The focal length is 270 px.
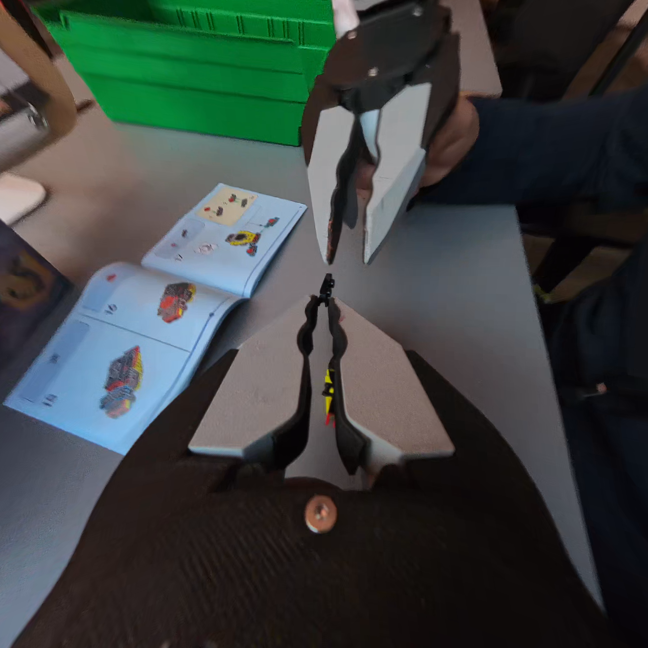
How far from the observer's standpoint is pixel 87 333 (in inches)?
7.23

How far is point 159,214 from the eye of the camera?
10.75 inches

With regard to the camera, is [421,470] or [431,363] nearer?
[421,470]

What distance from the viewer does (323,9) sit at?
0.381m

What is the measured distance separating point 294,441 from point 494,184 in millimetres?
338

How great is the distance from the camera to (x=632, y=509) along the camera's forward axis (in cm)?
18.1

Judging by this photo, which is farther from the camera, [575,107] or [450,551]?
[575,107]

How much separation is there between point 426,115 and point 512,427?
7.73 inches

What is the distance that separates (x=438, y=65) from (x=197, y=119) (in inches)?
12.70

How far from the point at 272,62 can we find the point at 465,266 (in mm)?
286

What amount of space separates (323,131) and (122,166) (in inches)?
11.06

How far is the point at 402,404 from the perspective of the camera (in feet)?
0.248

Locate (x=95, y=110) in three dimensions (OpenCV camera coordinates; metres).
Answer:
(-0.322, -0.301, 0.383)

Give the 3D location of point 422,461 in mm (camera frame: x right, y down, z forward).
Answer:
(23, 32, 63)

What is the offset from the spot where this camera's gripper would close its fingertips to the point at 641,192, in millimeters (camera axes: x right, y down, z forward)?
(332, -123, 132)

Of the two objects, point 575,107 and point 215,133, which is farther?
point 215,133

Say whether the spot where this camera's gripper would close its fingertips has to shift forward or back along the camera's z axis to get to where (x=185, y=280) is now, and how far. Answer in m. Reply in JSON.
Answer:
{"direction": "forward", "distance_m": 0.064}

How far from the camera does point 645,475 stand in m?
0.173

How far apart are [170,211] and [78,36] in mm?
222

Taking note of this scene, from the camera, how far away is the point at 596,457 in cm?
20.4

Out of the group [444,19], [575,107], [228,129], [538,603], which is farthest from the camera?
[228,129]

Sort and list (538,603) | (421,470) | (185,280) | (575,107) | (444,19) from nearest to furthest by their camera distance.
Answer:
(538,603) < (421,470) < (444,19) < (185,280) < (575,107)

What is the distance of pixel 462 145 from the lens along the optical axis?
0.219 metres

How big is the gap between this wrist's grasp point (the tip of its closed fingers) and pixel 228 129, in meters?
0.333

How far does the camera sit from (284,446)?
7.0 centimetres

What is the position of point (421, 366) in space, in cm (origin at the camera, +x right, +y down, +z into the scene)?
(3.2, 1.4, 8.9)

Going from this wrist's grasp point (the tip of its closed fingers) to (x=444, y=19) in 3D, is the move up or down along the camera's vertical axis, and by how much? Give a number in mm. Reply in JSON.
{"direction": "up", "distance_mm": 155}
